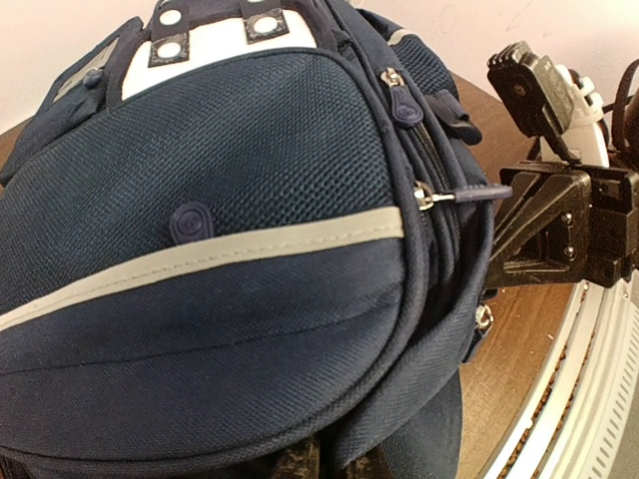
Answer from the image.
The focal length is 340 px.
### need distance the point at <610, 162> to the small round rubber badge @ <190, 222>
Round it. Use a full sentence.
The actual distance between the point at <610, 162> and the small round rubber badge @ <190, 222> is close to 10 inches.

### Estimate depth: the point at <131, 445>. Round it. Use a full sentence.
The distance from the camera to the point at <131, 445> is 3 inches.

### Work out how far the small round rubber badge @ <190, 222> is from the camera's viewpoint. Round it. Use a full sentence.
The scene depth at the small round rubber badge @ <190, 222> is 3 inches.

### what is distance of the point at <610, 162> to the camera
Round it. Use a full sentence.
The point at <610, 162> sits 7 inches from the camera.

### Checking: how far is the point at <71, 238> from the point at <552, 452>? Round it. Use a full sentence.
The real-world distance between the point at <71, 238> and the point at <552, 452> is approximately 13 inches.

